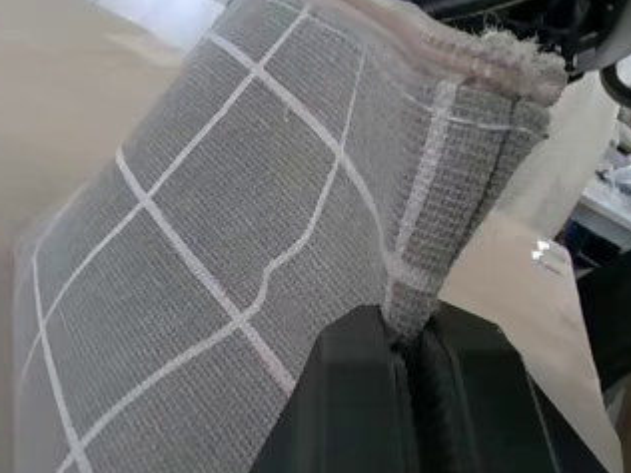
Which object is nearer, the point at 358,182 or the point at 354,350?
the point at 354,350

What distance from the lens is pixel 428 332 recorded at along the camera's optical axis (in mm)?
84

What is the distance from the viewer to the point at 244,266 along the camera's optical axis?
13.9 centimetres

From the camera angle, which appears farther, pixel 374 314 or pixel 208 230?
pixel 208 230

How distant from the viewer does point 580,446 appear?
0.069m

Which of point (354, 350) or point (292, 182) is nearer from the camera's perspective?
point (354, 350)

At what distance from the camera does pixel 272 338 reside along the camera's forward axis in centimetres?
12.3

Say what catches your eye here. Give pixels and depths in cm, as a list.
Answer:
- grid fabric (206, 250): 15.1 cm

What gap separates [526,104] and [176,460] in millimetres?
79

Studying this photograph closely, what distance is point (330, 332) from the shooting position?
8.2 centimetres

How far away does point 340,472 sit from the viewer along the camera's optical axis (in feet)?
0.208

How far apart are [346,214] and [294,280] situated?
0.54 inches

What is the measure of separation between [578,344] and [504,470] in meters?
0.418

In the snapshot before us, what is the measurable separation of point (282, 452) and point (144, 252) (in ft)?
0.355

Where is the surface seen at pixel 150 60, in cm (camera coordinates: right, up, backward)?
(-13.4, 14.3, -65.4)

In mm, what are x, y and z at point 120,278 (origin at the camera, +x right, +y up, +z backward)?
(-42, -9, -173)

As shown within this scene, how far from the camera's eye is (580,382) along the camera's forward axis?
1.309 feet

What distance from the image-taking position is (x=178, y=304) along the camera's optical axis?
0.148m
